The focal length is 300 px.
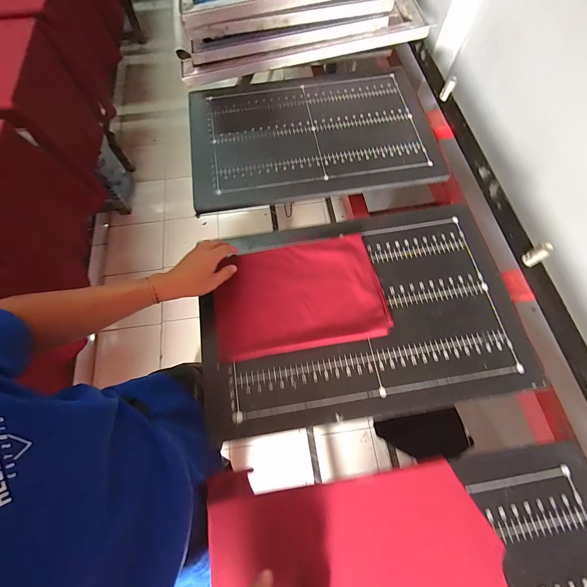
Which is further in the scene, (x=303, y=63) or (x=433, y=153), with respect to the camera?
(x=303, y=63)

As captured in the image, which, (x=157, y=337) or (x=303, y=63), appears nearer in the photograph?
(x=303, y=63)

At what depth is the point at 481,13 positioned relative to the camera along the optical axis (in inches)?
32.01

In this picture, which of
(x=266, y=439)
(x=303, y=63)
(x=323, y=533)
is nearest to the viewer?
(x=323, y=533)

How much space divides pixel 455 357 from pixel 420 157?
1.591 ft

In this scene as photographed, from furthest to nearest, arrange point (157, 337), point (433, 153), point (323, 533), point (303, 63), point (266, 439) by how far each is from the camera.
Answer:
point (157, 337), point (266, 439), point (303, 63), point (433, 153), point (323, 533)

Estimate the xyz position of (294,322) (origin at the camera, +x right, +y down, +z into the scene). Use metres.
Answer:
(0.003, 0.056, 0.564)

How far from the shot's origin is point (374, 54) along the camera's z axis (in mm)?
870

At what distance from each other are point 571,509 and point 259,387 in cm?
51.4

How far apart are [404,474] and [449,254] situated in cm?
42.5

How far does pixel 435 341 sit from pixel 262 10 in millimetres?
877

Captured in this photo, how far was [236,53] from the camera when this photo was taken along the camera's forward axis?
82.6 centimetres

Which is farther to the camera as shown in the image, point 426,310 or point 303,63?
point 303,63

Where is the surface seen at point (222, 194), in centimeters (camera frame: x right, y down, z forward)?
(-16.5, -22.9, 69.6)

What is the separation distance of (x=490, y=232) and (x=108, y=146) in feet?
6.831

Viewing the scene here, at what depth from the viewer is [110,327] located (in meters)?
1.546

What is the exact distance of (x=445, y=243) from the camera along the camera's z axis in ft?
2.071

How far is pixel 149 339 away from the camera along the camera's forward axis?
154.8 cm

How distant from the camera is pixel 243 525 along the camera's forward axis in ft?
1.426

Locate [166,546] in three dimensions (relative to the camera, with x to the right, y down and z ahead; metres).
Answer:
(-0.137, 0.274, 0.317)

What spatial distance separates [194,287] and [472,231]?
23.27 inches

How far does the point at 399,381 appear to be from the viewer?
1.722ft

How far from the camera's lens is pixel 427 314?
571 mm
